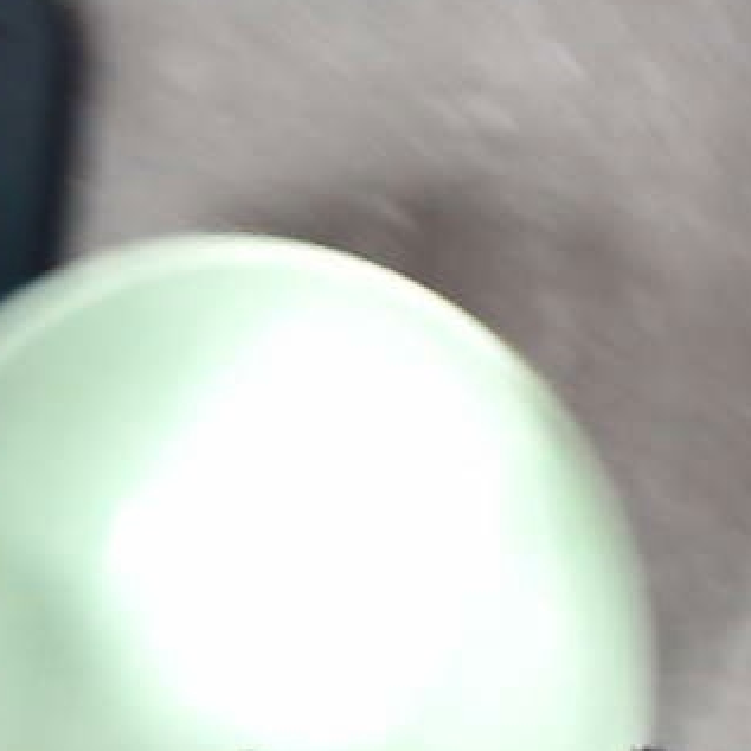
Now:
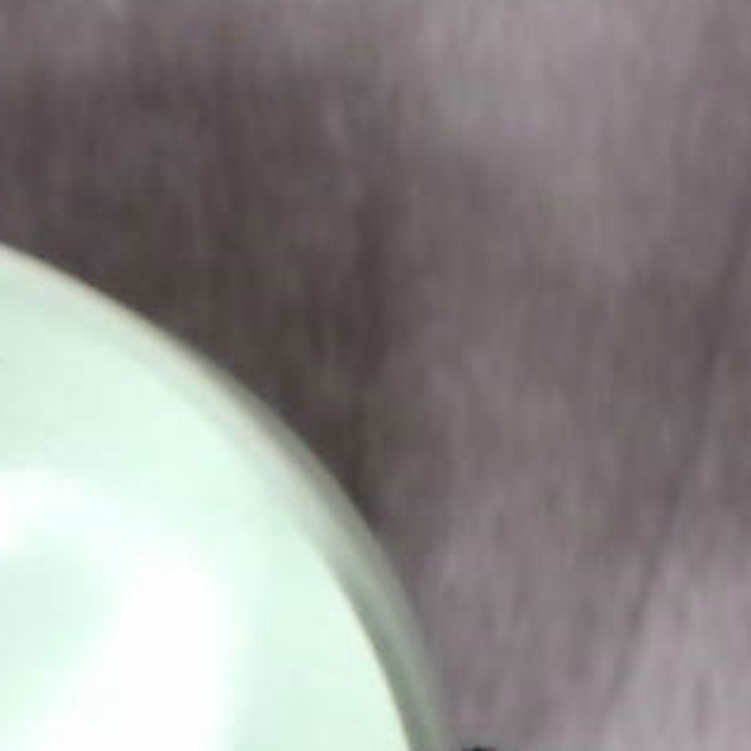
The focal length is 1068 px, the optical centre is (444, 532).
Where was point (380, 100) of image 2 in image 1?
[578, 297]
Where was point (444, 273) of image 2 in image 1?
[618, 416]
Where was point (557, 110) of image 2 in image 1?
[706, 309]
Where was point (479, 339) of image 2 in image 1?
[642, 464]
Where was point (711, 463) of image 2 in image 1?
out of view
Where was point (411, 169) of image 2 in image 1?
[597, 344]
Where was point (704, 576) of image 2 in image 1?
out of view
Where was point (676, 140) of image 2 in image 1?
out of view
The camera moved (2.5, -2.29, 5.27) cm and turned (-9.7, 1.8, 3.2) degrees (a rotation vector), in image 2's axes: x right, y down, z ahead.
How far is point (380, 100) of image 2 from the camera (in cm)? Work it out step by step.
Match in image 1: (578, 297)
Lens distortion: small
Corrected for the turn = (578, 297) rotated by (9.7, -1.8, -3.2) degrees = (531, 93)
Shift in x = 531 - 380 = 151 px
Pixels from centre = 531 - 444 = 87 px
Depth = (focal length * move right - pixels from centre * move ahead) / shift = (1068 * 2.5 - 87 * 5.27) / 151 = (2670 - 458.49) / 151 = 2211.51 / 151 = 14.6 cm
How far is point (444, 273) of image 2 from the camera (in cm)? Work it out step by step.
Match in image 1: (618, 416)
Lens distortion: small
Corrected for the turn = (618, 416) rotated by (9.7, -1.8, -3.2) degrees = (577, 220)
Shift in x = 577 - 444 = 133 px
Pixels from centre = 577 - 444 = 133 px
Depth = (focal length * move right - pixels from centre * move ahead) / shift = (1068 * 2.5 - 133 * 5.27) / 133 = (2670 - 700.91) / 133 = 1969.09 / 133 = 14.8 cm
